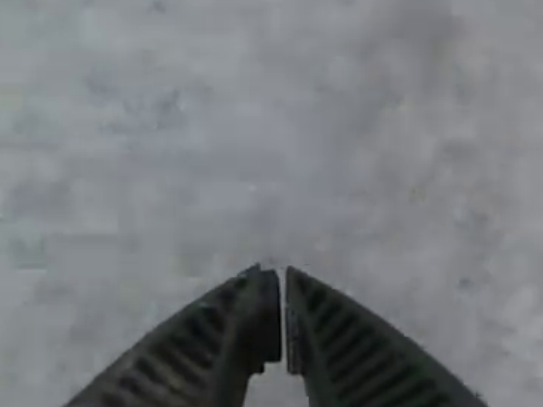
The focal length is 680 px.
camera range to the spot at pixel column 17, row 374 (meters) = 0.139
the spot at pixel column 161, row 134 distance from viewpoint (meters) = 0.158
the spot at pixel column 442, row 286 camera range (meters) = 0.166
